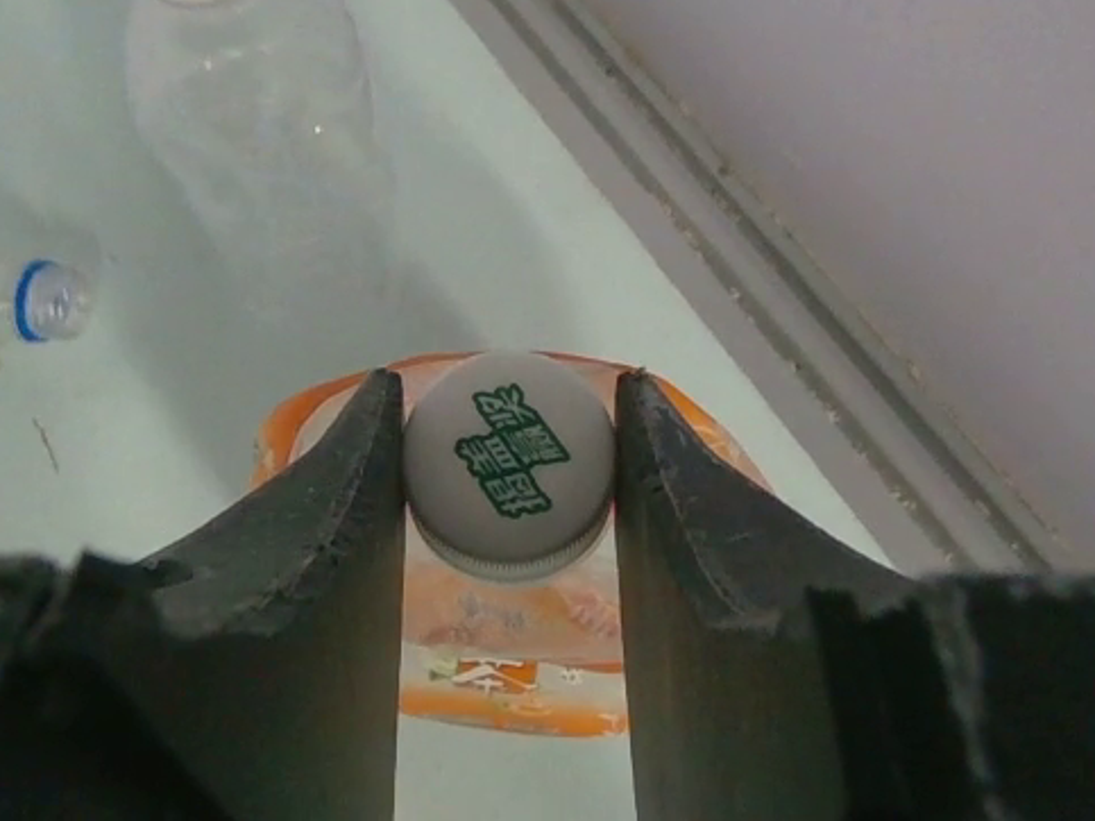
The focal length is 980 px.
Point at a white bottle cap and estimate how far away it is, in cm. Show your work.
Location: (508, 427)
Opposite edges: (510, 352), (510, 581)
Apparent span = 581 - 352 = 229 px
Physical span ~ 2.9 cm
Depth = focal length * physical span / apparent span = 980 * 2.9 / 229 = 12.4 cm
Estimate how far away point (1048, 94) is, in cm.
30.0
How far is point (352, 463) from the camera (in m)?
0.11
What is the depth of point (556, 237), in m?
0.41
